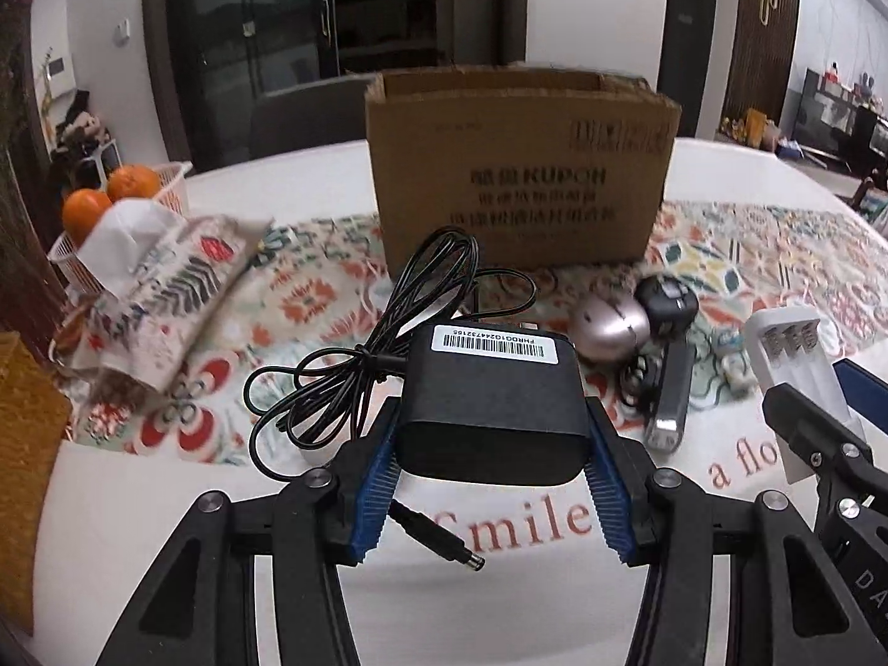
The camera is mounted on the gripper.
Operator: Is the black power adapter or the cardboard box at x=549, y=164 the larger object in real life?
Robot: the cardboard box
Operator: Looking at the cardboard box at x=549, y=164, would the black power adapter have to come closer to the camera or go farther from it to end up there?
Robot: farther
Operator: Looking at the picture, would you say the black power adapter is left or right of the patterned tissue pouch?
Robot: right
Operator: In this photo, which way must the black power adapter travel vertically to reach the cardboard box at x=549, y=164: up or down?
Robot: up
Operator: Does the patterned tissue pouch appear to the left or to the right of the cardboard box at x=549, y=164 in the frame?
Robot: left
